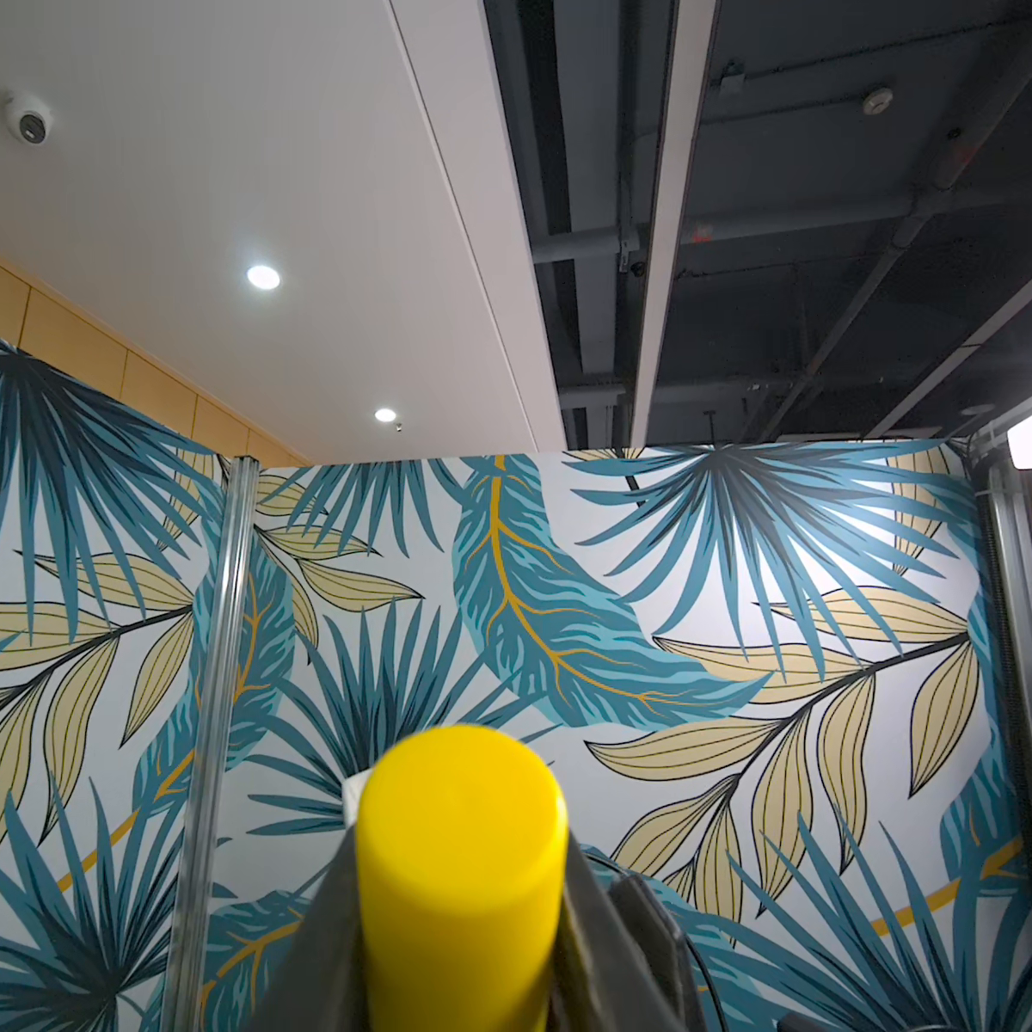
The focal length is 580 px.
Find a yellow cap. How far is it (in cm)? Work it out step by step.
Pixel: (459, 832)
Edge pixels: (359, 878), (562, 878)
Apparent span = 562 − 359 = 203 px
True span ≈ 2.3 cm
Distance from the camera = focal length × true span ÷ apparent span = 580 × 2.3 ÷ 203 = 6.6 cm
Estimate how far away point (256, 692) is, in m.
0.879
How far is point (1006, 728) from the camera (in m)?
0.652
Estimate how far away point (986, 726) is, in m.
0.657
